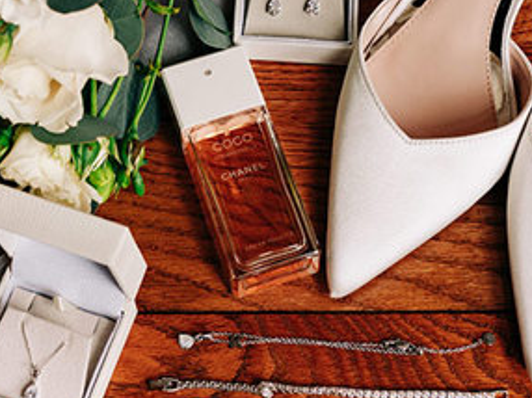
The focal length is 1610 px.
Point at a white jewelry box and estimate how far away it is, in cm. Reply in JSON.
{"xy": [56, 274], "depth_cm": 73.6}
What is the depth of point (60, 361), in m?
0.73
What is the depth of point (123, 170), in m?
0.76
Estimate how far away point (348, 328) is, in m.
0.76
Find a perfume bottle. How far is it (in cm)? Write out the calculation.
Location: (240, 172)
Edge pixels: (201, 58), (278, 281)
Size in pixels = √((278 - 201)² + (281 - 58)²) = 236 px
Real size ≈ 11.4 cm
Distance from the camera = focal length × real size / size in pixels = 1610 × 11.4 / 236 = 77.8 cm
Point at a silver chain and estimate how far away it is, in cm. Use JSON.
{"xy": [320, 391], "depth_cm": 73.9}
